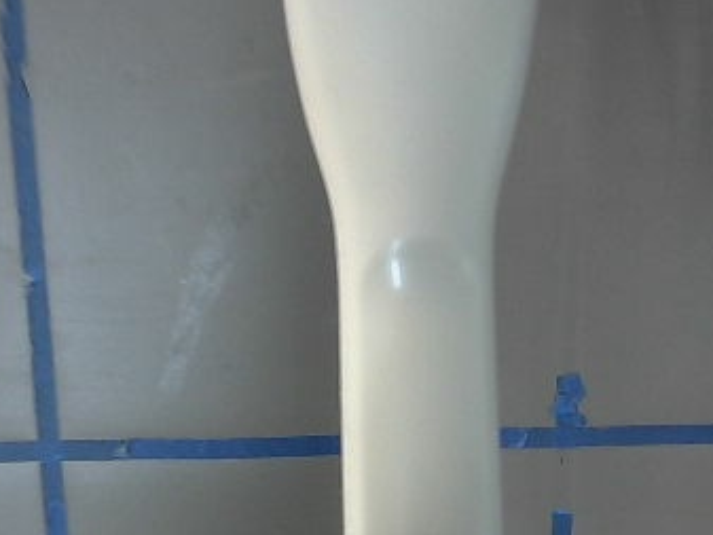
What distance is the point at (434, 383) from the camera at? [inches] Leave out the unit.
5.4
Determine whether the point at (280, 282) is positioned at a distance of less than 20 in from the camera. (yes/no)
yes
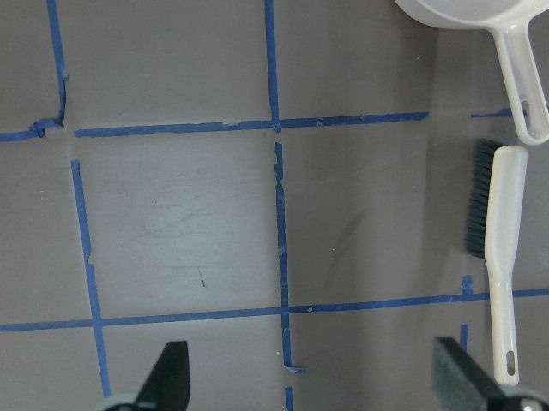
What distance is the point at (38, 366) from the camera at? [inches] Leave out the unit.
20.3
Determine whether the point at (453, 212) is positioned at a distance of less than 49 in from the camera. (yes/no)
yes
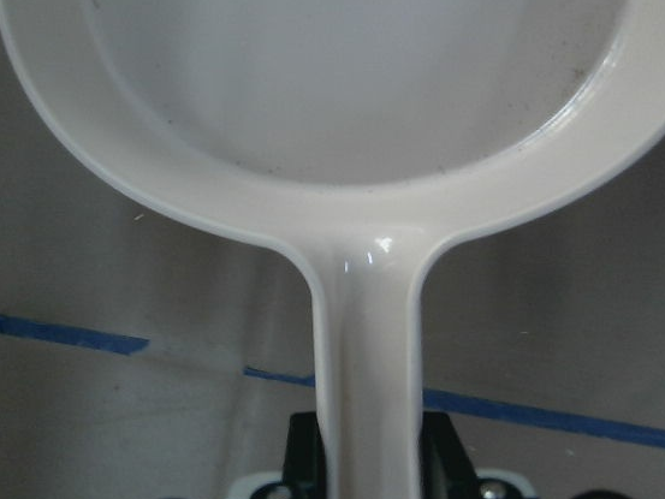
What distance is the point at (310, 493) from the camera at? [inches] Leave out the unit.
4.8
Determine whether the point at (486, 219) is positioned at a distance of less than 4 in from the camera. (yes/no)
no
